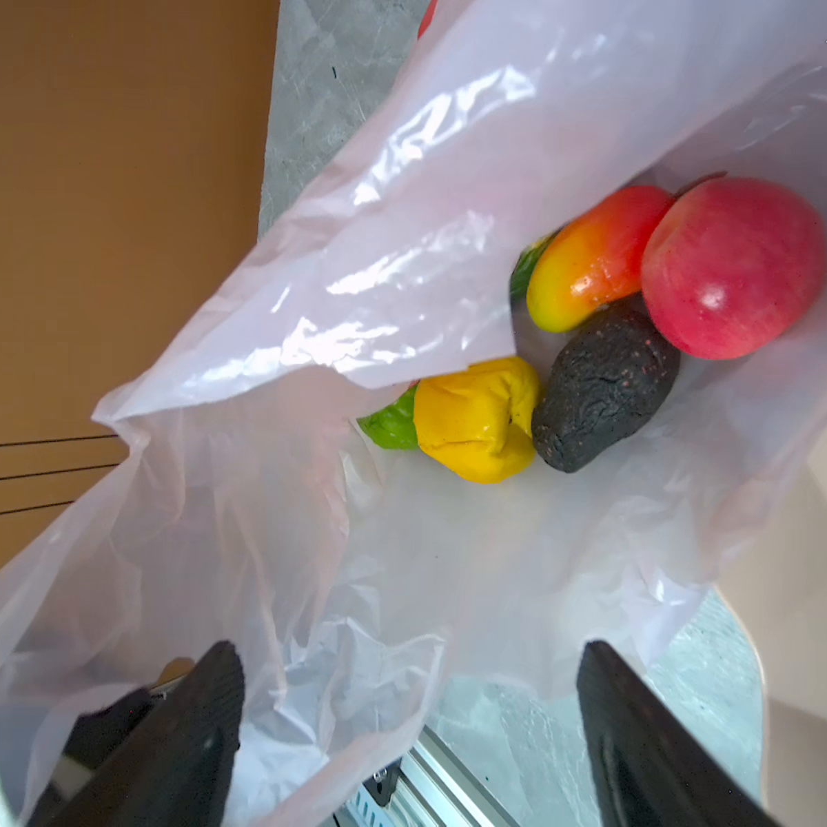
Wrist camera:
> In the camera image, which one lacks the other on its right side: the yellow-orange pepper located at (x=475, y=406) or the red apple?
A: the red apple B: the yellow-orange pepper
A
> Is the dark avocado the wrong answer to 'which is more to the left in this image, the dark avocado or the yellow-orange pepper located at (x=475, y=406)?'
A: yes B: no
A
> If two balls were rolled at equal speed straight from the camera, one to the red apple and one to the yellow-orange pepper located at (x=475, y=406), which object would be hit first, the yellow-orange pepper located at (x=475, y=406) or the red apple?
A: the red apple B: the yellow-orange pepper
A
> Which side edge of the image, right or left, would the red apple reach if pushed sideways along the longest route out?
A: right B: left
B
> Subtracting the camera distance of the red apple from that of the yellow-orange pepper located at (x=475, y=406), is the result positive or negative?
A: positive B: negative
A
